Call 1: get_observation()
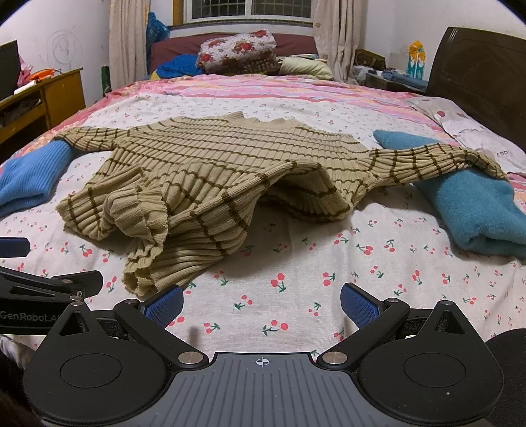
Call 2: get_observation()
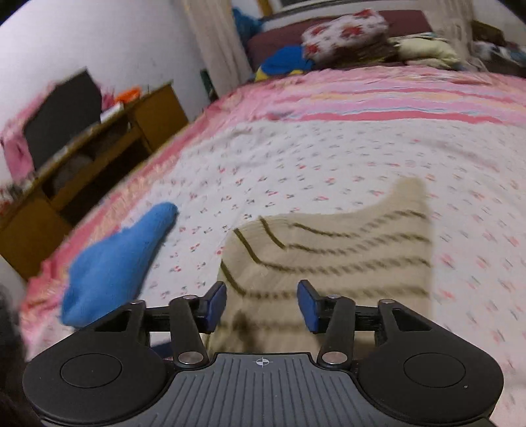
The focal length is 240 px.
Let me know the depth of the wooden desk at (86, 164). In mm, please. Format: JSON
{"result_mm": 953}
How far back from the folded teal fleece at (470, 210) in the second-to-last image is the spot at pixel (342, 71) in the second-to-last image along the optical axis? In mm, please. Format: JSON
{"result_mm": 1546}
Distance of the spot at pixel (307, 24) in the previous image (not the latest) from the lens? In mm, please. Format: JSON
{"result_mm": 1675}
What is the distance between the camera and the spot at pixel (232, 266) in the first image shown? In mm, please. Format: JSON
{"result_mm": 211}
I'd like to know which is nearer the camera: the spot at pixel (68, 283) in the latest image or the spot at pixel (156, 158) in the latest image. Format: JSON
{"result": "spot at pixel (68, 283) in the latest image"}
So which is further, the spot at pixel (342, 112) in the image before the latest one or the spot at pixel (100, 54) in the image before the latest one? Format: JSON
{"result": "spot at pixel (100, 54) in the image before the latest one"}
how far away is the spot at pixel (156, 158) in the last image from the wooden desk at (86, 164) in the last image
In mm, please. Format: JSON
{"result_mm": 515}
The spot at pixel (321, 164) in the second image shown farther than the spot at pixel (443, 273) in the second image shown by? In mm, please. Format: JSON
{"result_mm": 208}
